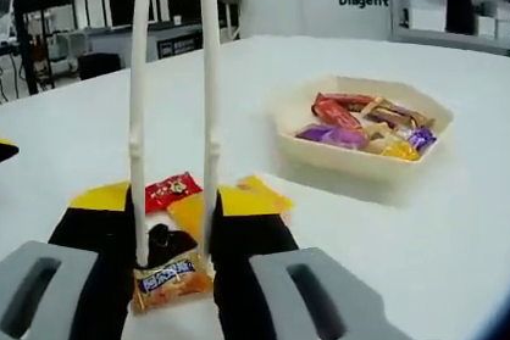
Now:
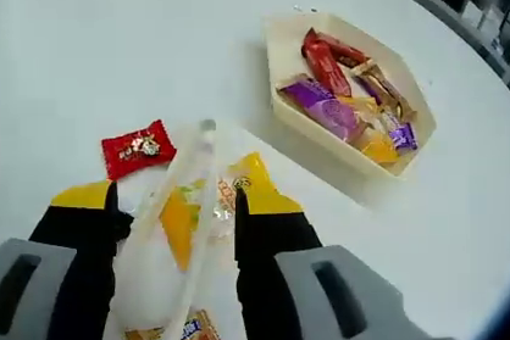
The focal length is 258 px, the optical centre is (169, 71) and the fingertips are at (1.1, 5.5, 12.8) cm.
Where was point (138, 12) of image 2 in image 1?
[168, 108]
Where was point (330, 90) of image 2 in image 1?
[338, 126]
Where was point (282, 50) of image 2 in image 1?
[293, 111]
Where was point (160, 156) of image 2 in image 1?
[187, 193]
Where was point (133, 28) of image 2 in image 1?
[163, 119]
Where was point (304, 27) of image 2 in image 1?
[313, 93]
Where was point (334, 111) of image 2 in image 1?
[341, 134]
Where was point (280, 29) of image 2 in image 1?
[289, 98]
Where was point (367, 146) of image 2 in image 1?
[379, 150]
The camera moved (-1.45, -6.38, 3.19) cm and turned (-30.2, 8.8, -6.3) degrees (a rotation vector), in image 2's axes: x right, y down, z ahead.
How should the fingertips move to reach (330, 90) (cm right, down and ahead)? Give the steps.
Same point in image 1: (338, 126)
Lens distortion: too large to triangulate
Depth ≈ 19.7 cm
Right of the camera ≈ 14.3 cm
Down from the camera ≈ 1.7 cm
From the fingertips = (right, down, depth) − fingertips = (14.3, 1.7, 19.7) − (1.1, 5.5, 12.8) = (13.2, -3.8, 6.9) cm
Would the fingertips close on that exact spot? no
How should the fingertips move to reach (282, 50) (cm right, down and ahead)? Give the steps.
Same point in image 1: (293, 111)
Lens distortion: too large to triangulate
Depth ≈ 24.6 cm
Right of the camera ≈ 11.6 cm
Down from the camera ≈ -2.2 cm
From the fingertips = (right, down, depth) − fingertips = (11.6, -2.2, 24.6) − (1.1, 5.5, 12.8) = (10.5, -7.7, 11.8) cm
Would the fingertips close on that exact spot? no
